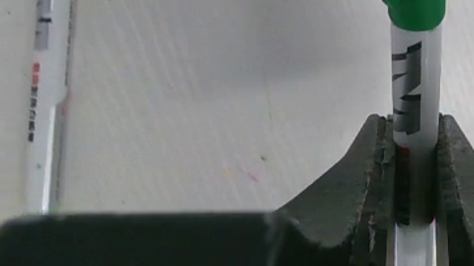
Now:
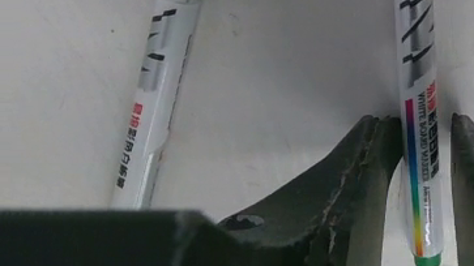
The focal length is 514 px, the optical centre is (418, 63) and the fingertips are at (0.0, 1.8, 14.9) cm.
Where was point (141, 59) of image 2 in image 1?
[33, 24]
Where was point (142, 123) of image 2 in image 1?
[42, 80]
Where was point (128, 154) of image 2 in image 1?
[34, 110]
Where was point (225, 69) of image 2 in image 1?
[105, 27]
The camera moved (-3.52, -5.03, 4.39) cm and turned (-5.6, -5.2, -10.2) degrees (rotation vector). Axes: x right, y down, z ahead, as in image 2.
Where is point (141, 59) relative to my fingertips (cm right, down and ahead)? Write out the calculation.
Same point in image 1: (33, 24)
Lens distortion: small
Corrected for the turn = (33, 24) rotated by (5.6, 5.2, 10.2) degrees = (112, -84)
Disparity in y = -84 − 59 = -143 px
Pixels from centre = -84 − 63 = -147 px
Depth = (focal length × move down − pixels from centre × move ahead) ÷ disparity = (514 × (-5.03) − (-147) × 4.39) ÷ (-143) = (-2585.42 − (-645.33)) ÷ (-143) = -1940.09 ÷ (-143) = 13.6 cm
Right of the camera = (x − centre x) × depth ÷ focal length = (141 − 418) × 13.6 ÷ 514 = -7.3 cm
Down from the camera = (y − centre y) × depth ÷ focal length = (59 − 63) × 13.6 ÷ 514 = -0.1 cm
From the fingertips = (right, down, depth) − fingertips = (-7.3, -0.1, 13.6) − (0.0, 1.8, 14.9) = (-7.3, -1.9, -1.3) cm
If I closed now, would that point be between the fingertips? no
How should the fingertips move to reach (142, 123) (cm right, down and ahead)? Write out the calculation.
Same point in image 1: (42, 80)
Lens distortion: small
Corrected for the turn = (42, 80) rotated by (5.6, 5.2, 10.2) degrees = (114, -29)
Disparity in y = -29 − 123 = -152 px
Pixels from centre = -29 − 63 = -92 px
Depth = (focal length × move down − pixels from centre × move ahead) ÷ disparity = (514 × (-5.03) − (-92) × 4.39) ÷ (-152) = (-2585.42 − (-403.88)) ÷ (-152) = -2181.54 ÷ (-152) = 14.4 cm
Right of the camera = (x − centre x) × depth ÷ focal length = (142 − 418) × 14.4 ÷ 514 = -7.7 cm
Down from the camera = (y − centre y) × depth ÷ focal length = (123 − 63) × 14.4 ÷ 514 = 1.7 cm
From the fingertips = (right, down, depth) − fingertips = (-7.7, 1.7, 14.4) − (0.0, 1.8, 14.9) = (-7.7, -0.1, -0.5) cm
If I closed now, would that point be between the fingertips? no
